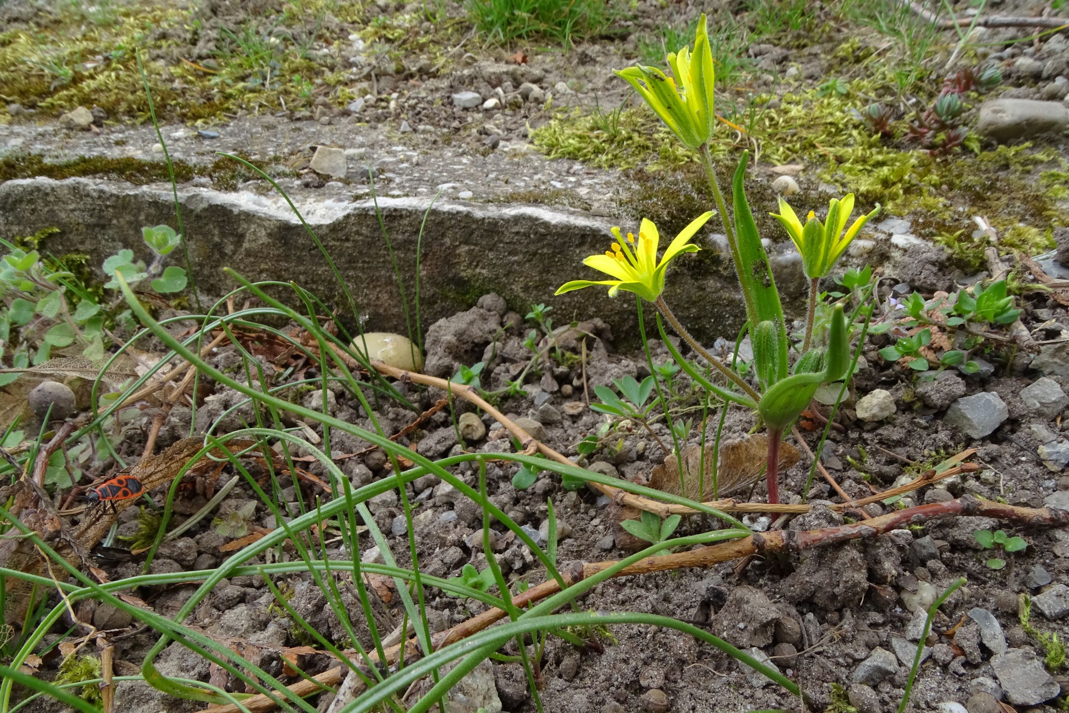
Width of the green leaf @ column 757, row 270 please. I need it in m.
0.008 metres
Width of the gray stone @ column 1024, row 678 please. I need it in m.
0.015 metres
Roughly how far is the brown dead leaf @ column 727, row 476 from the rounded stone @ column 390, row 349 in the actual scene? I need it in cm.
12.9 centimetres
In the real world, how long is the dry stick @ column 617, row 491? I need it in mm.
167 millimetres
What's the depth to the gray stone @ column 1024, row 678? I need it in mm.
159 millimetres
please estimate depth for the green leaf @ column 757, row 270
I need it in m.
0.182 metres
